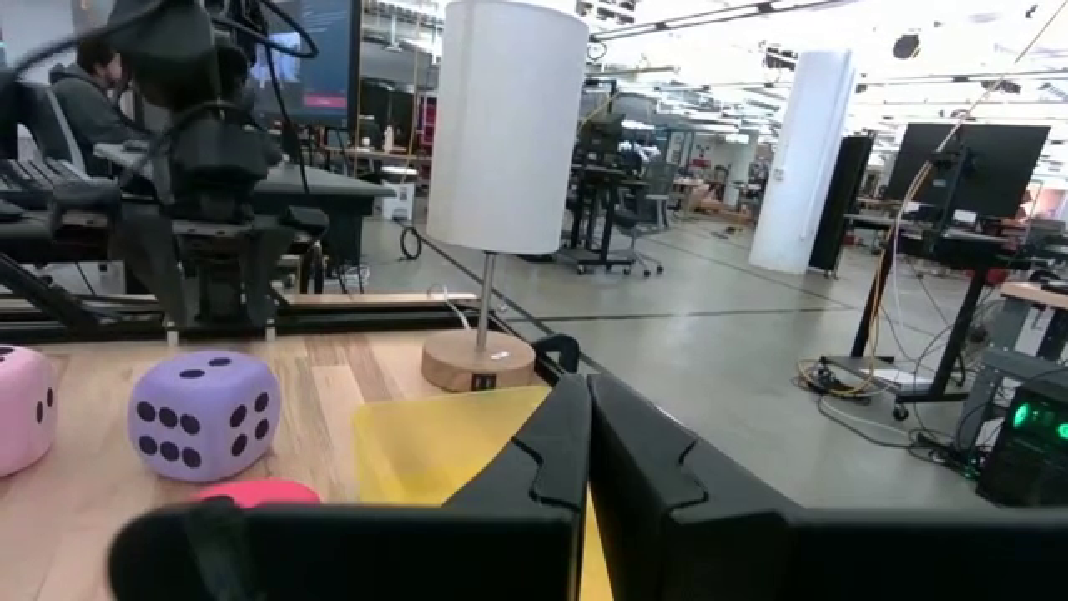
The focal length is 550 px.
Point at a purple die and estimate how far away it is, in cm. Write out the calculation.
Position in the image: (206, 401)
Edge pixels: (205, 351), (205, 481)
Apparent size = 481 - 351 = 130 px
Physical size ≈ 10.4 cm
Depth = focal length · physical size / apparent size = 550 · 10.4 / 130 = 44.0 cm
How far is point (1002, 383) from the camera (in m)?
2.397
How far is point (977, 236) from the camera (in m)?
2.585
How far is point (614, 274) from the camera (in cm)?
508.2
